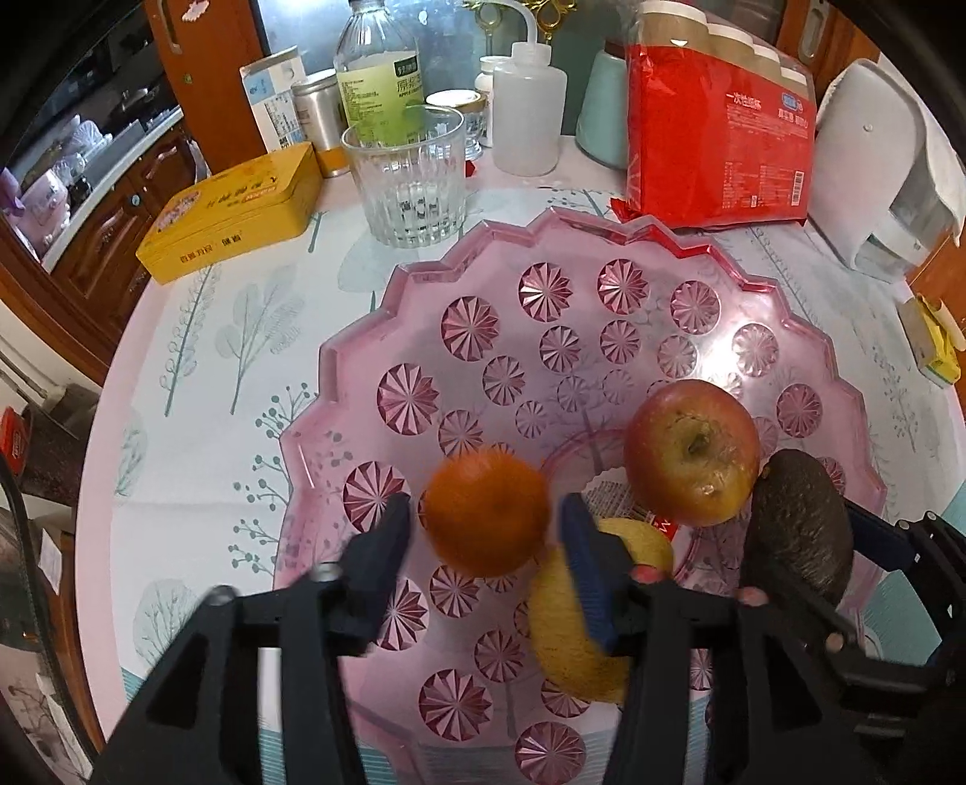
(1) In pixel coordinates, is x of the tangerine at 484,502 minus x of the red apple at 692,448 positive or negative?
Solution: Negative.
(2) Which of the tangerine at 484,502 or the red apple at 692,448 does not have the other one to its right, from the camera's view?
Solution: The red apple.
